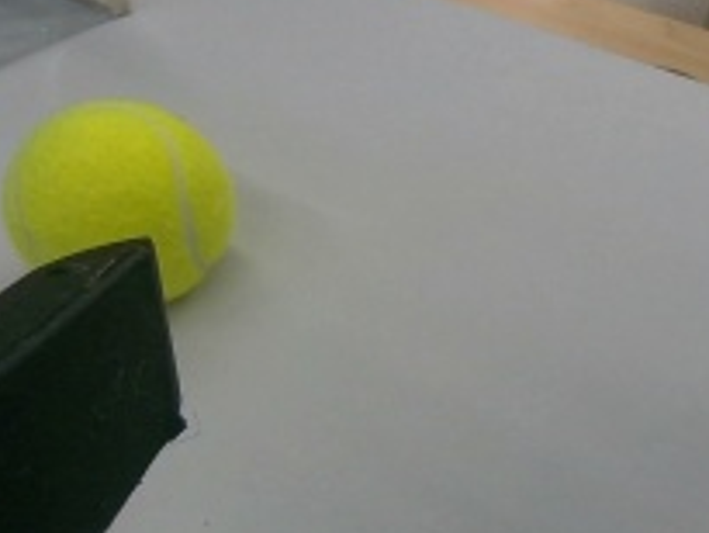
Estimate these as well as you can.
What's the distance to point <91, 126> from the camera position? ~0.239 meters
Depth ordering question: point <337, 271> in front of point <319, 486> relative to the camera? no
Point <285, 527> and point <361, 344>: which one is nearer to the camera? point <285, 527>
